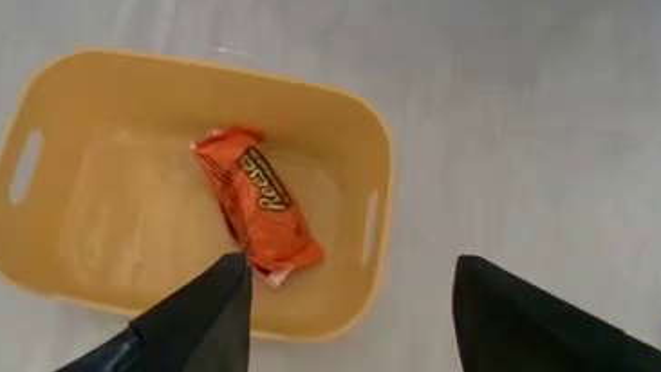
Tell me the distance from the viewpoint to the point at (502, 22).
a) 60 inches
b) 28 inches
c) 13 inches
c

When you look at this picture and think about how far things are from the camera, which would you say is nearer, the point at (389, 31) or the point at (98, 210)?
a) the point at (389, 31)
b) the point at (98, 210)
b

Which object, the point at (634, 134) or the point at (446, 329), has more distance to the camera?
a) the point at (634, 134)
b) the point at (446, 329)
a

